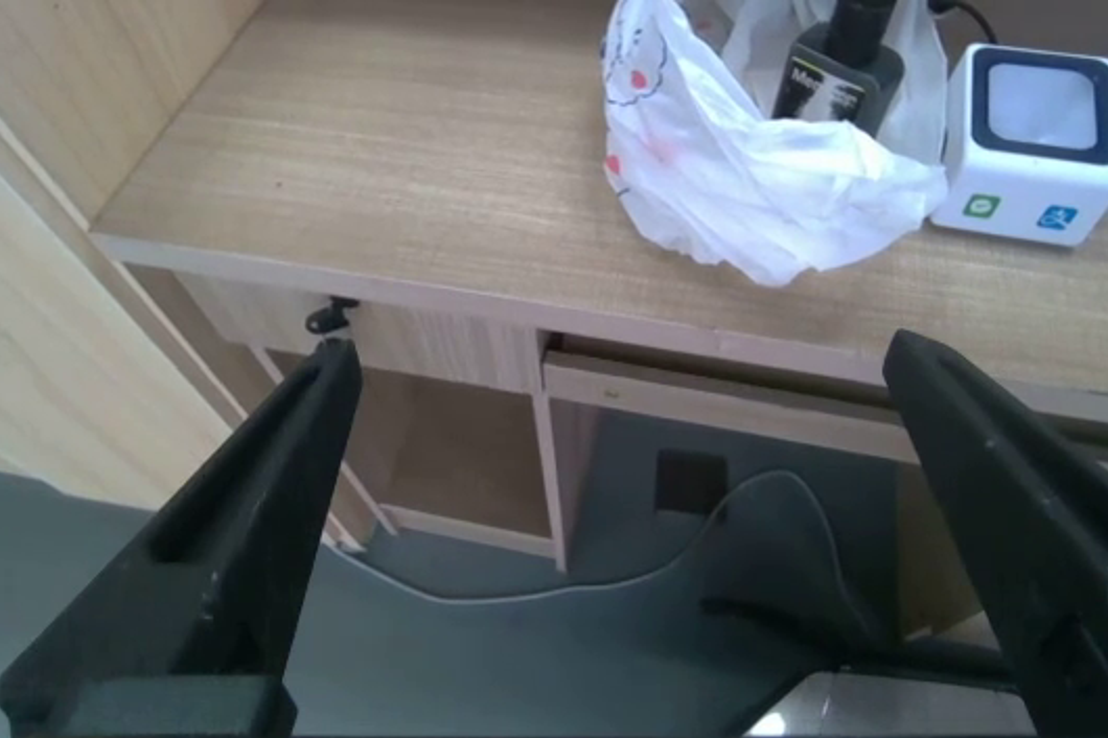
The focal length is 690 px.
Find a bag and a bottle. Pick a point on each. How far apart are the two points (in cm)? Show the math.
Bag: at (780, 197), depth ≈ 33.9 cm
Bottle: at (841, 72), depth ≈ 40.0 cm
Difference across the image ≈ 10.8 cm
Depth difference = 40.0 - 33.9 = 6.1 cm
Straight-line distance = sqrt(difference across the image^2 + depth difference^2) = sqrt(10.8^2 + 6.1^2) = 12.4 cm
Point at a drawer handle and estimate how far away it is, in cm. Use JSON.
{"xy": [327, 320], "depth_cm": 49.4}
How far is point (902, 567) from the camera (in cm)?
103.2
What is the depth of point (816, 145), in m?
0.317
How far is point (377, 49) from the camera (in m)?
0.582
